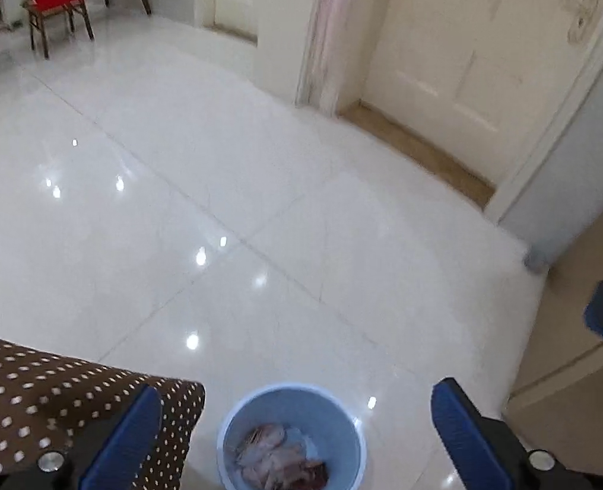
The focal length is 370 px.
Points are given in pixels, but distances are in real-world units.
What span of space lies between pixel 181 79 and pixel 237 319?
1400 millimetres

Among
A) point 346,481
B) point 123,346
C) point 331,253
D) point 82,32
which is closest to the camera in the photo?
point 346,481

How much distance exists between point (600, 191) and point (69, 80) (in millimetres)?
2592

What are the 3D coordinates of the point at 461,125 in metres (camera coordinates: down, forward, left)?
(-0.549, 1.477, -0.708)

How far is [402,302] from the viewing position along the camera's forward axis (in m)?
1.048

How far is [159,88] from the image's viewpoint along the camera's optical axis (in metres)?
1.634

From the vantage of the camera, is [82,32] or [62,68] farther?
[82,32]

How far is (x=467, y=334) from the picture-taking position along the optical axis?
3.325 feet

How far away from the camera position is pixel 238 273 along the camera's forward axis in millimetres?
1020

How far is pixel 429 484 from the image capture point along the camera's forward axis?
71.7cm

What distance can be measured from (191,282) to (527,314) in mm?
1116

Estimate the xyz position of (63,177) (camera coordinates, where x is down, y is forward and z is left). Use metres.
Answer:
(-0.283, 1.166, 0.893)

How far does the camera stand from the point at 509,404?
0.860m

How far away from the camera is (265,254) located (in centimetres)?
107.7

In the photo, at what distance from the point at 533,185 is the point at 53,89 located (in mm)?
2382

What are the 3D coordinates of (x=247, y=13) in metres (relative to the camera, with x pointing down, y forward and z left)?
(-1.562, 2.088, 0.347)

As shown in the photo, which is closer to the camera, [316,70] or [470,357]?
[470,357]

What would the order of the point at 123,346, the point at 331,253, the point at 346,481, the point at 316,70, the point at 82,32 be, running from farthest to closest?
the point at 82,32
the point at 316,70
the point at 331,253
the point at 123,346
the point at 346,481

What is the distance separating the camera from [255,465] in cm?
65.6

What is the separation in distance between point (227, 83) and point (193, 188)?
2.687 feet

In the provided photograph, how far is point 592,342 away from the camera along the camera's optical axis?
0.636 meters

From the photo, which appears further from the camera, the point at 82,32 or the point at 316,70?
the point at 82,32

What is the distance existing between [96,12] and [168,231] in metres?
3.074
